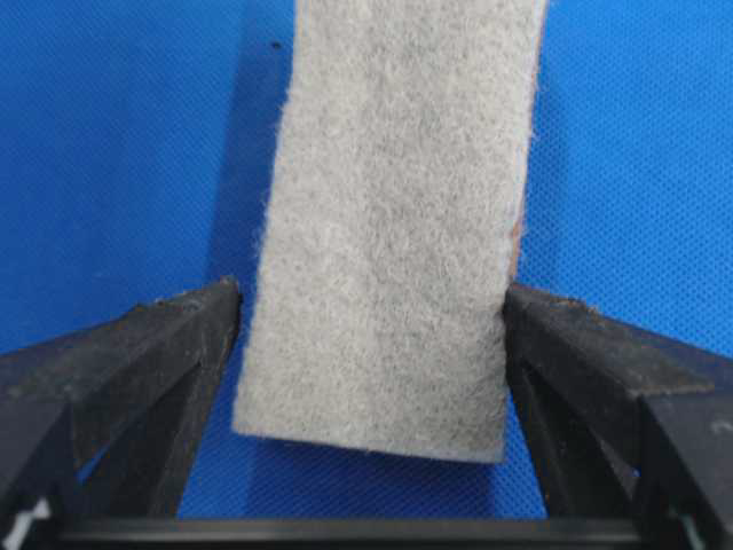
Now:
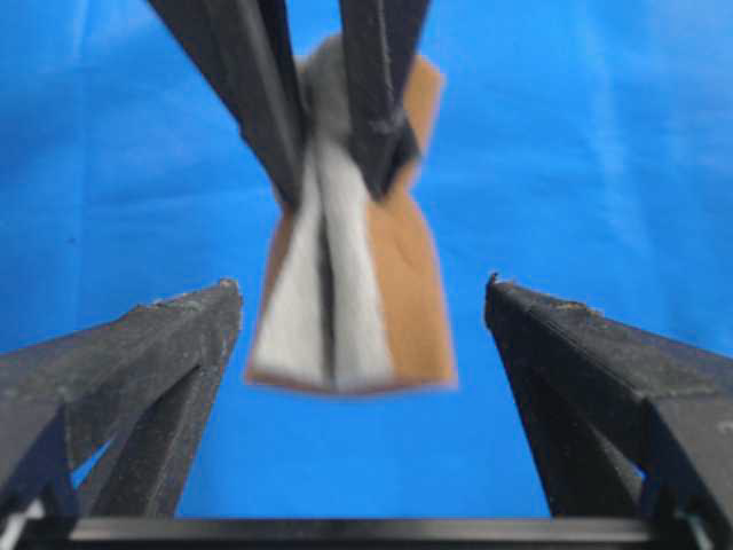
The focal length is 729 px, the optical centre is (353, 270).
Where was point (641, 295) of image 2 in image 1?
out of view
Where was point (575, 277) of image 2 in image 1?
out of view
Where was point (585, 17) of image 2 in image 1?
out of view
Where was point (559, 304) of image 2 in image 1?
on the gripper
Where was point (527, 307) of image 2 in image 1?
on the gripper
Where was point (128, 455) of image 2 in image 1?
on the gripper
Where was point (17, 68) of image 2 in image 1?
out of view
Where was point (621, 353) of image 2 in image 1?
on the gripper
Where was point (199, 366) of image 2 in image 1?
on the gripper
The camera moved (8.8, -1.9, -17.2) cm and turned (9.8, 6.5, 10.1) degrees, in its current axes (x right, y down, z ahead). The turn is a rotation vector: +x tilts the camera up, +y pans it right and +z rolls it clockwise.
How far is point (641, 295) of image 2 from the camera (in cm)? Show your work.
Match in image 1: out of view, so can't triangulate
Estimated depth ≈ 31.2 cm
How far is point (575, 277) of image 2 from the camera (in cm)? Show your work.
Match in image 1: out of view, so can't triangulate
Estimated depth ≈ 31.9 cm
